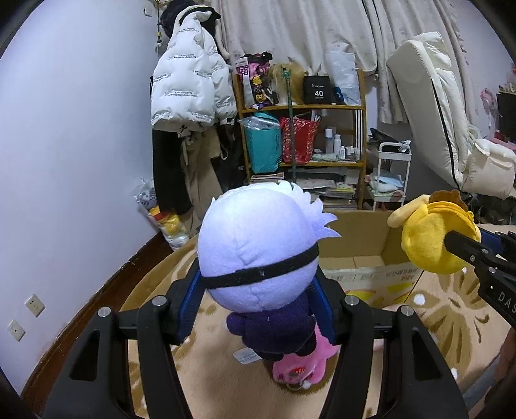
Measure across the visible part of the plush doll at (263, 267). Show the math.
Real size ≈ 5.7 cm
Endpoints: (198, 254), (313, 278)
Size in pixels = √((313 - 198)² + (278 - 254)²) = 117 px
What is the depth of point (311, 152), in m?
1.050
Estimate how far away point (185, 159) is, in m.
0.984
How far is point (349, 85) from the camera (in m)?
0.822
